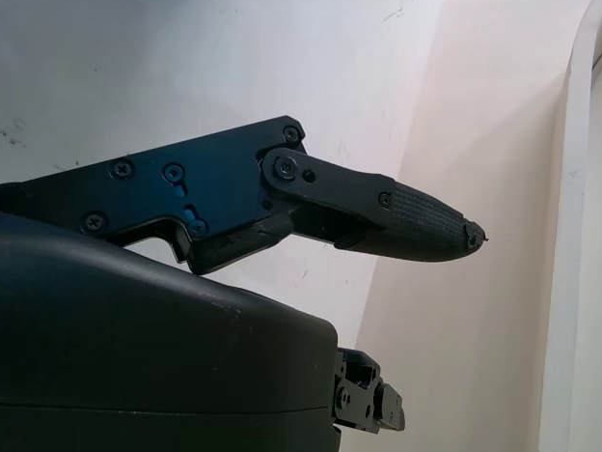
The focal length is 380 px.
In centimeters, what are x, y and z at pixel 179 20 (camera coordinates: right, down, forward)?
(-6.7, -11.3, 20.9)

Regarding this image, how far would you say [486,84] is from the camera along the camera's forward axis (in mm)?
511

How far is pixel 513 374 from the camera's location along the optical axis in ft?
1.322

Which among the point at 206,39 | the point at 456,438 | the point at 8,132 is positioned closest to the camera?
the point at 8,132

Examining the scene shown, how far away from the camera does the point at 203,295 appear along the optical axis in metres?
0.065

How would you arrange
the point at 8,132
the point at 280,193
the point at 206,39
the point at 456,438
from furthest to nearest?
the point at 456,438
the point at 206,39
the point at 8,132
the point at 280,193

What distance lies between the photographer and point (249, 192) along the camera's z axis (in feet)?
0.272

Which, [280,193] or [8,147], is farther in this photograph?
[8,147]

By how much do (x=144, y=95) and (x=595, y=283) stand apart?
487mm

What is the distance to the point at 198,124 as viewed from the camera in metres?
0.227

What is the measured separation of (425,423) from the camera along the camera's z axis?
42.5cm

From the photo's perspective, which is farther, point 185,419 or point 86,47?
point 86,47

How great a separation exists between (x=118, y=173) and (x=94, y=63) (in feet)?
0.438

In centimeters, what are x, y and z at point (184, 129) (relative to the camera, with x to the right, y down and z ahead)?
(-6.7, -5.5, 21.9)

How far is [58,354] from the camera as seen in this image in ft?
0.167

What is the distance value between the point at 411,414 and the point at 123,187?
0.455 metres

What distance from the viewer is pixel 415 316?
0.462 m

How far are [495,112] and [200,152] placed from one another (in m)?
0.519

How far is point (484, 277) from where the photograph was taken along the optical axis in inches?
17.43

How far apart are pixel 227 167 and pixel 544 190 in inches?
18.74

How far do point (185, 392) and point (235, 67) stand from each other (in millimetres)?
230

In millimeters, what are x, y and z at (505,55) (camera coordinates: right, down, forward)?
(282, -236, 512)
